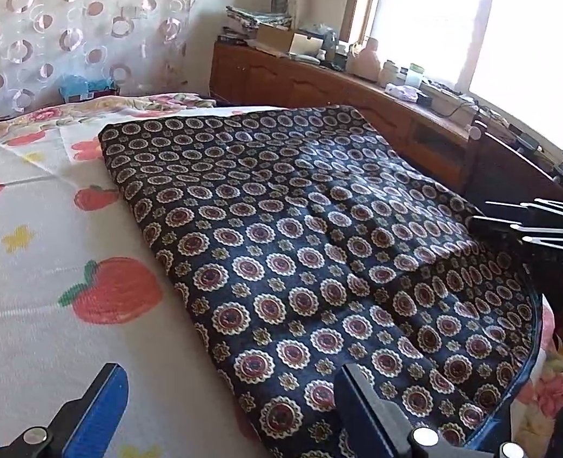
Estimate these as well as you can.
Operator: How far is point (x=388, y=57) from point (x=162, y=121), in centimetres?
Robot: ~165.0 centimetres
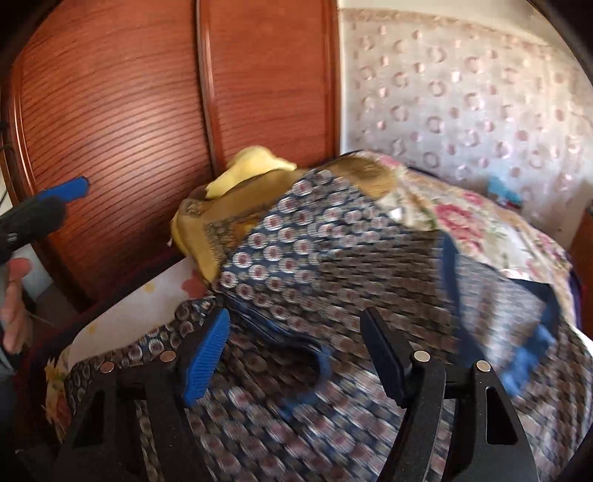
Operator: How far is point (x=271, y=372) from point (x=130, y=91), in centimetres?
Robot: ~82.8 centimetres
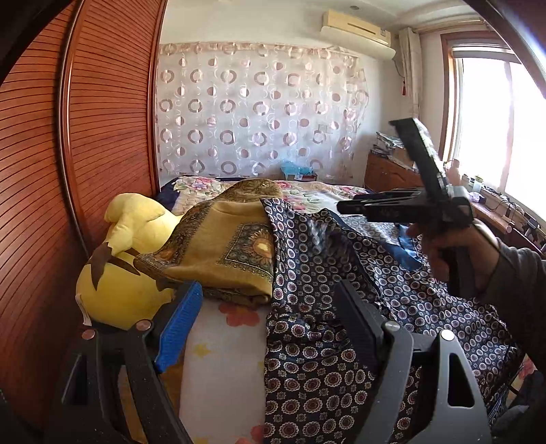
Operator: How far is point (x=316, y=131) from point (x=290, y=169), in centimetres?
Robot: ~48.0 centimetres
